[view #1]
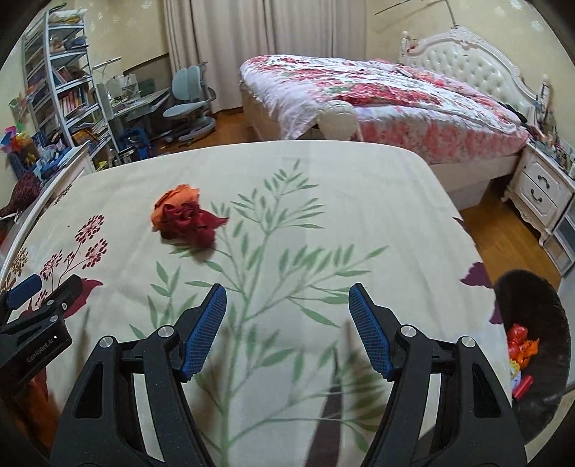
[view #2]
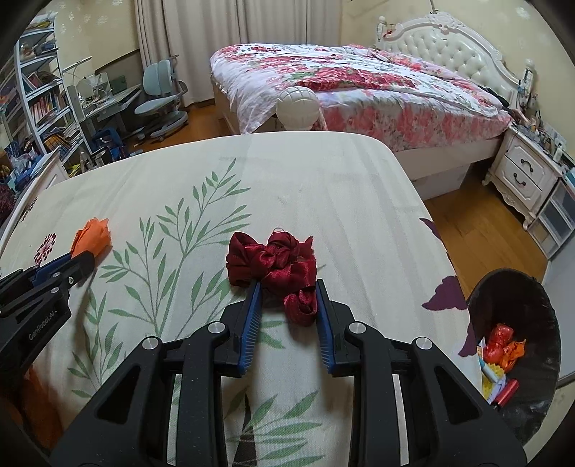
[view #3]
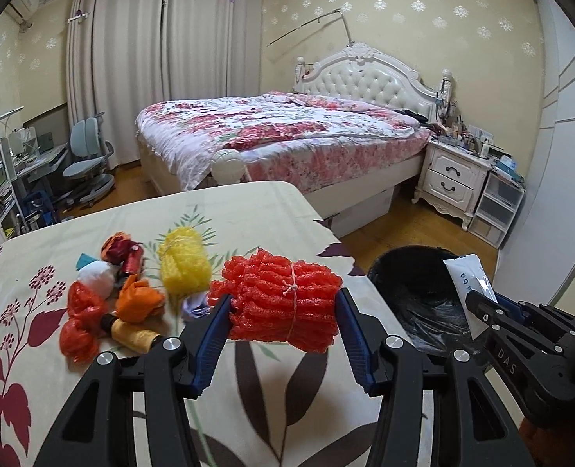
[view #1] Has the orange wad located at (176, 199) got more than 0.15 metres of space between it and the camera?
yes
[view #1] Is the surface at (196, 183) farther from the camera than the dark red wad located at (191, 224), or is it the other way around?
surface at (196, 183)
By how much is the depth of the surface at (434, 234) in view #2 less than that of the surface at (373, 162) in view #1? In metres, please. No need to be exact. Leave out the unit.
0.10
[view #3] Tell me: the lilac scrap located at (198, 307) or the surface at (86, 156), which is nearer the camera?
lilac scrap located at (198, 307)
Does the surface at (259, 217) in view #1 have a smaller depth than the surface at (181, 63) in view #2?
yes
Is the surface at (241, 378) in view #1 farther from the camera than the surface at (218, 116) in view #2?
no
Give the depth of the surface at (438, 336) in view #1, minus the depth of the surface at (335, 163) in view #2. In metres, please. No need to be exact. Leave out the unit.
-0.11
